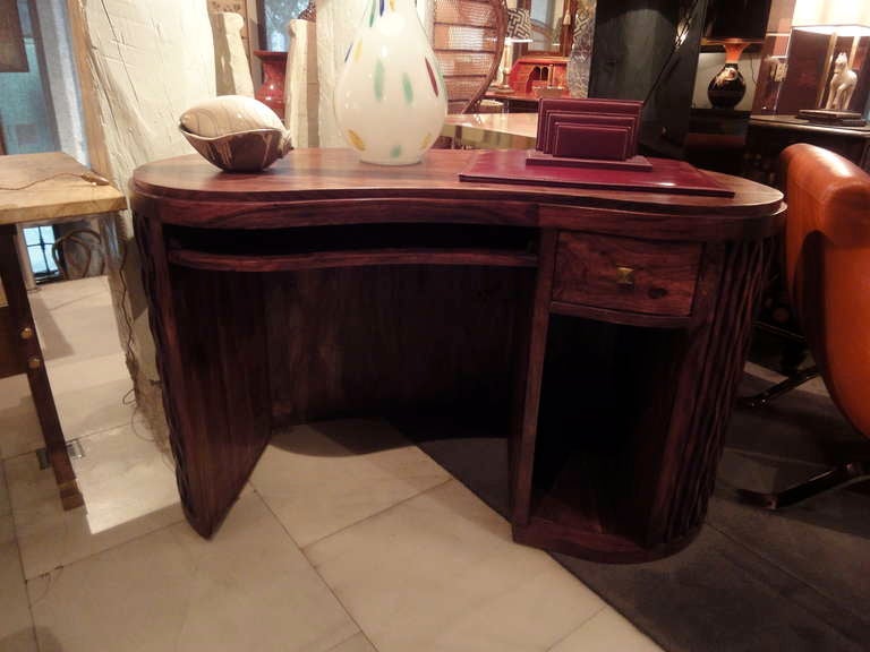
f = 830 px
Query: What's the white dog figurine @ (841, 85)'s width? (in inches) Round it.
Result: roughly 4 in
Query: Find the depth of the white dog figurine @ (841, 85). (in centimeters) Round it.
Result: Estimated at 330 cm.
